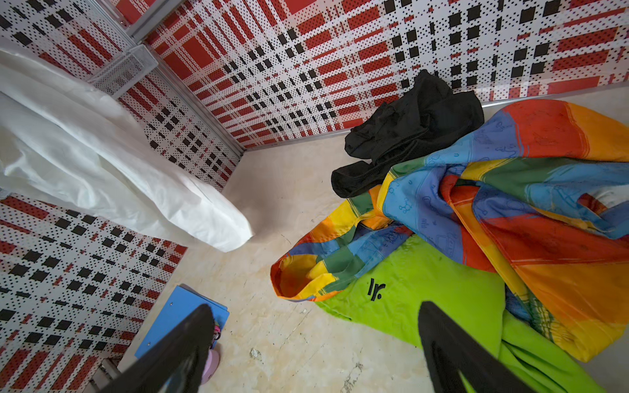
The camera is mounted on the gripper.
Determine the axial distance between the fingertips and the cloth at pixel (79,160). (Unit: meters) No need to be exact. About 0.25 m.
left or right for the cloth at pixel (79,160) Left.
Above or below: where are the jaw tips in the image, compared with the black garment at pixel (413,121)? Below.
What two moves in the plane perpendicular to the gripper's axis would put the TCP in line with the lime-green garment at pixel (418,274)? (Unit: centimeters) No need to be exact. 14 cm right / 15 cm down.
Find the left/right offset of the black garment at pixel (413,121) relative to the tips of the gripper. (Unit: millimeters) 185 mm right.
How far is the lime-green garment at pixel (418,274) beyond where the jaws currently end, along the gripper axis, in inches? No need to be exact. About 6 in.
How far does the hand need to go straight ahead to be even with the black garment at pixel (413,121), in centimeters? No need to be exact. About 36 cm.
